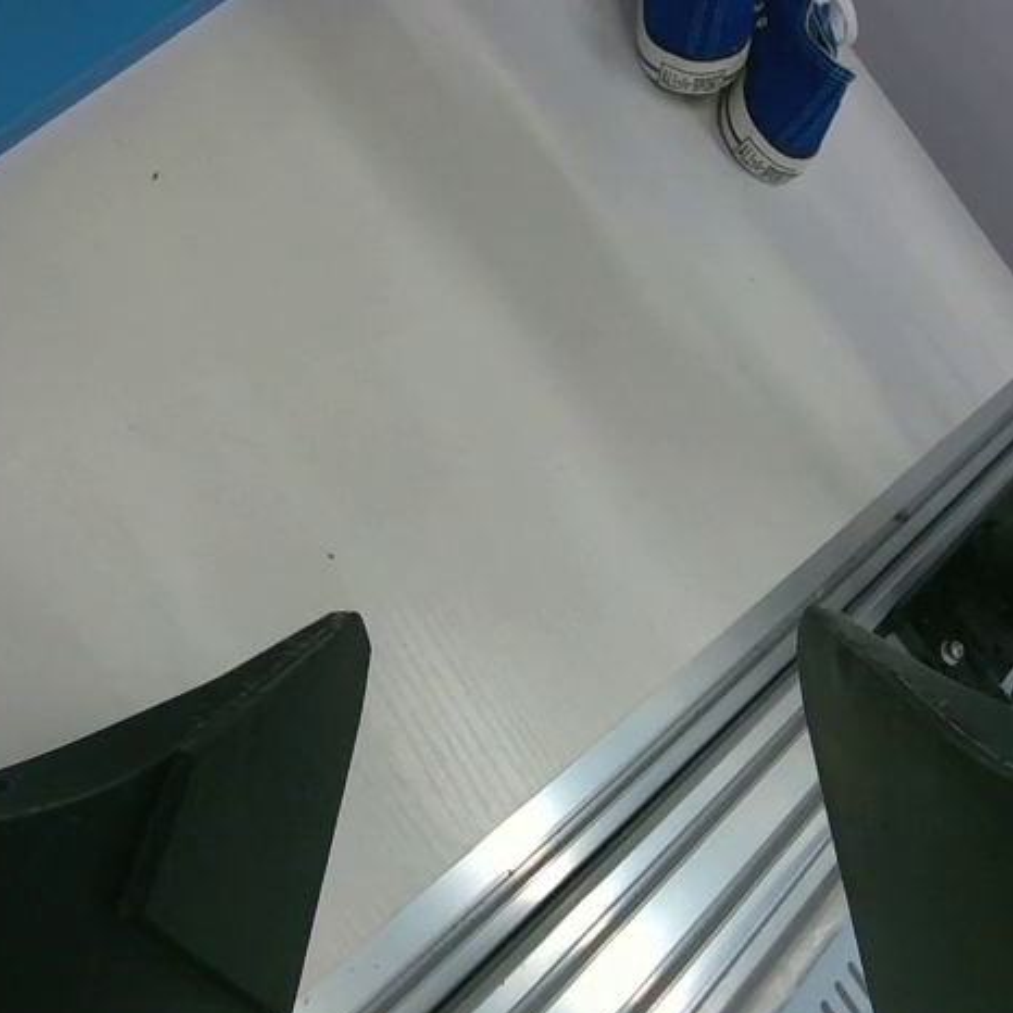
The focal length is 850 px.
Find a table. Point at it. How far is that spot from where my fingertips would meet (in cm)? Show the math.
Where the fingertips would meet: at (579, 632), depth ≈ 14.9 cm
Table: at (305, 392), depth ≈ 34.1 cm
Forward = object depth - fingertip depth = 34.1 - 14.9 = 19.2 cm
Right of the fingertips ≈ -10.9 cm
Down from the fingertips ≈ -7.2 cm
Straight-line distance = √(forward² + right² + down²) = √(19.2² + (-10.9)² + (-7.2)²) = 23.2 cm
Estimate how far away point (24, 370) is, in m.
0.293
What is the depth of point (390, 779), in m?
0.304
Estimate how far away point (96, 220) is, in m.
0.324
